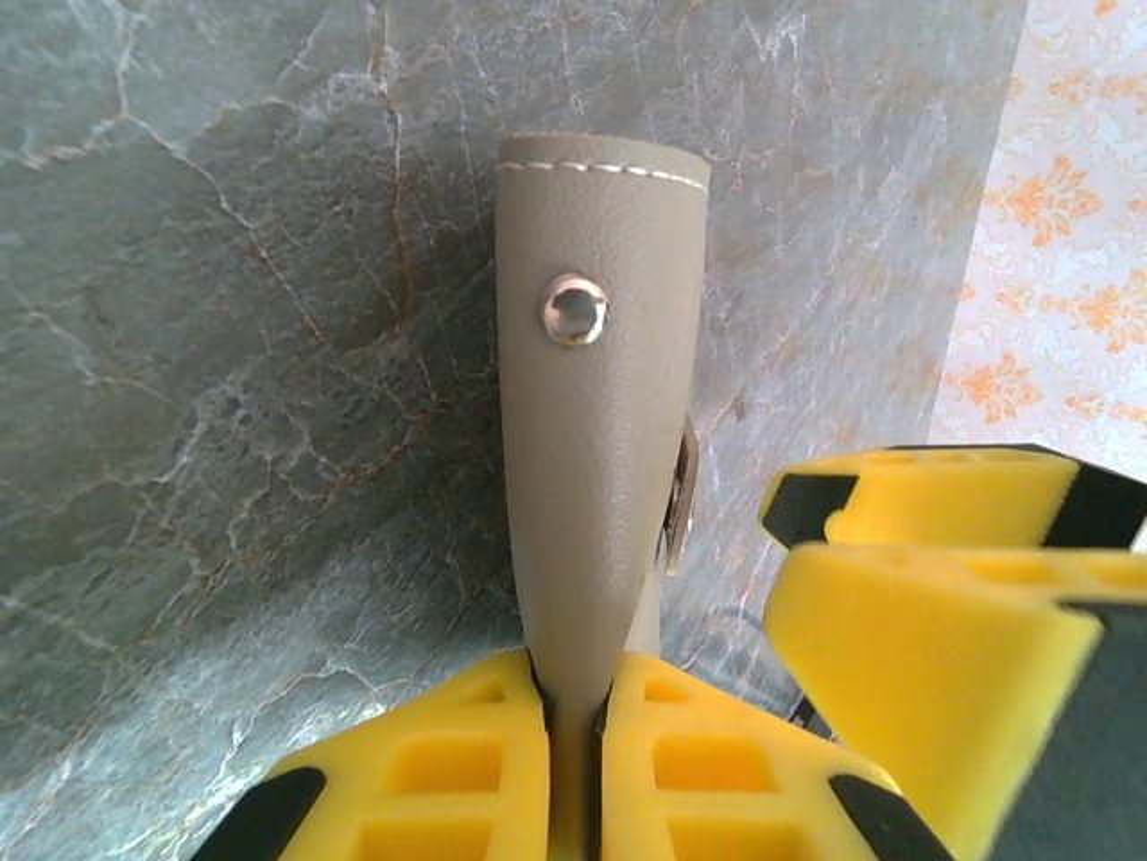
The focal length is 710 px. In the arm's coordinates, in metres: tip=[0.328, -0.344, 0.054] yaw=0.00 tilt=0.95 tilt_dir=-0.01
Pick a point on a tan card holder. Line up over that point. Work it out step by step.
Tan card holder: at (601, 467)
Where the gripper would land: (380, 588)
Error right in the image ≈ -0.003 m
Error up in the image ≈ 0.038 m
Image right, in the arm's axes = (cos(yaw), sin(yaw)) = (cos(0.00), sin(0.00)) = (1.000, 0.000)
Image up, in the arm's axes = (-sin(yaw), cos(yaw)) = (0.000, 1.000)
Move = error right · image right + error up · image up = -0.003 · (1.000, 0.000) + 0.038 · (0.000, 1.000) = (-0.003, 0.038) m
New position = tip + move = (0.328, -0.344) + (-0.003, 0.038) = (0.325, -0.306) m
Length of the move = √((-0.003)² + 0.038²) = 0.038 m
Lined up already (within 0.02 m)? 0.038 ≥ 0.02, so no
